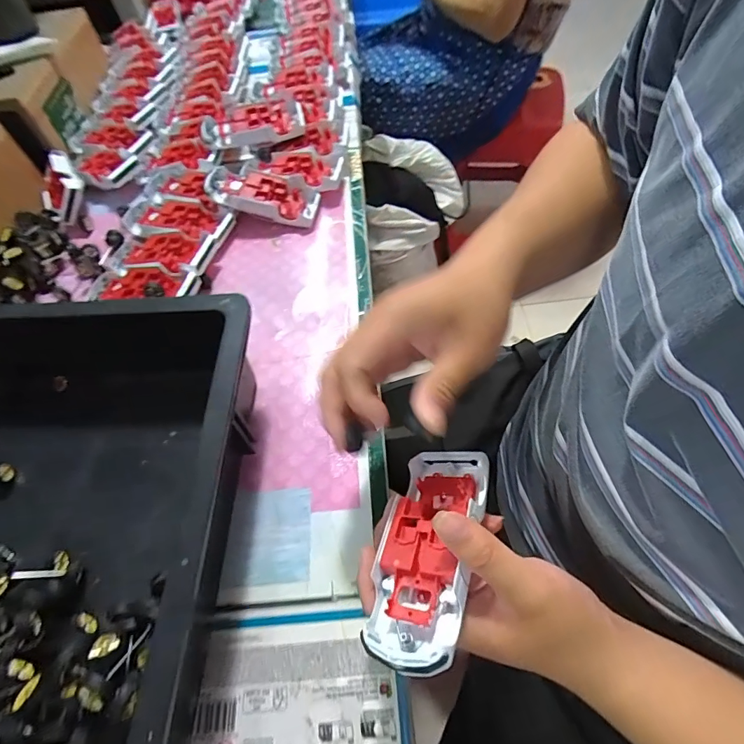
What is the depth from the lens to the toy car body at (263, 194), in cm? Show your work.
Edge pixels: (207, 178), (318, 211)
True size parallel to the image plane ~ 14.1 cm
Apparent size = sqrt((318 - 207)**2 + (211 - 178)**2) = 116 px
Focal length ~ 420 px
Depth = focal length * true size / apparent size = 420 * 14.1 / 116 = 51.1 cm
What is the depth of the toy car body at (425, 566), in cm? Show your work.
Edge pixels: (447, 450), (401, 675)
True size parallel to the image plane ~ 14.0 cm
Apparent size = sqrt((447 - 401)**2 + (675 - 450)**2) = 230 px
Depth = focal length * true size / apparent size = 420 * 14.0 / 230 = 25.6 cm
